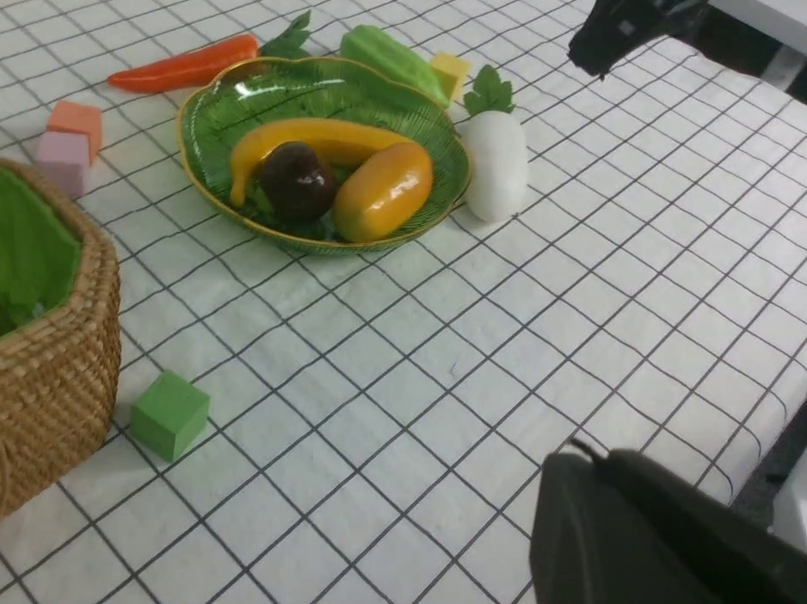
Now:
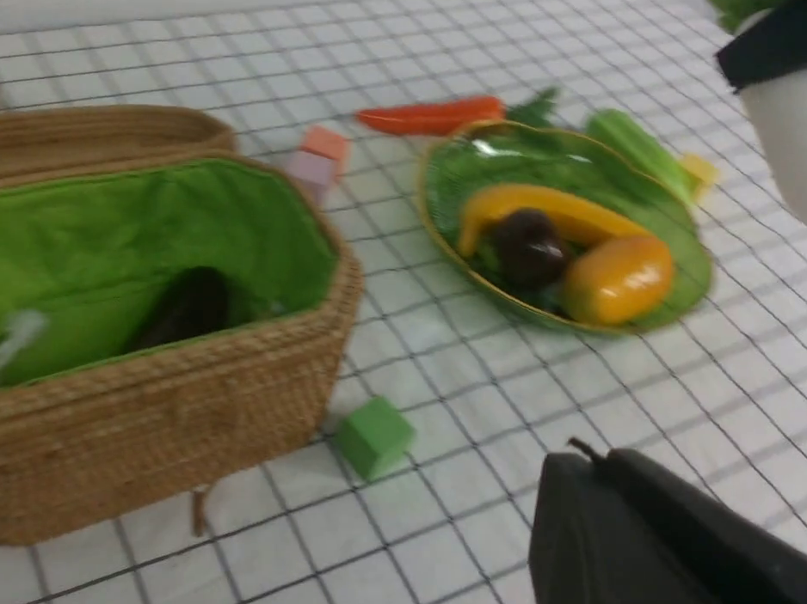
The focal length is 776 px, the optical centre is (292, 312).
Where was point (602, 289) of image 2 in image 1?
[371, 206]
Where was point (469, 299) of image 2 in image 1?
[249, 246]
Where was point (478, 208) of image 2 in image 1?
[246, 152]
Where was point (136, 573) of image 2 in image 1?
out of view
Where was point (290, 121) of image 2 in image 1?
[37, 102]
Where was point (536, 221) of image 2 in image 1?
[298, 154]
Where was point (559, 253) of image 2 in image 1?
[324, 181]
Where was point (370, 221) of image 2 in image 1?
[138, 191]
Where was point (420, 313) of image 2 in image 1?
[203, 273]
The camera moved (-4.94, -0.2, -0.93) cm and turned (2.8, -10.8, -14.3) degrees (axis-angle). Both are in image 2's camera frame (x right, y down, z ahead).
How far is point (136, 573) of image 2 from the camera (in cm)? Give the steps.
Same point in image 1: out of view, so can't triangulate
Depth ≈ 44.2 cm
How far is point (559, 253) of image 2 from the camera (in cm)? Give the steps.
Same point in image 1: (324, 181)
Lens distortion: small
With the camera's turn undone = (324, 181) rotated by (-2.8, 10.8, 14.3) degrees = (499, 247)
Shift in x = 499 - 559 = -60 px
Pixels from centre = 499 - 292 = 207 px
Depth = (focal length × move right - pixels from centre × move ahead) / shift = (776 × (-4.94) - 207 × (-0.93)) / (-60) = (-3833.44 - (-192.51)) / (-60) = -3640.93 / (-60) = 60.7 cm
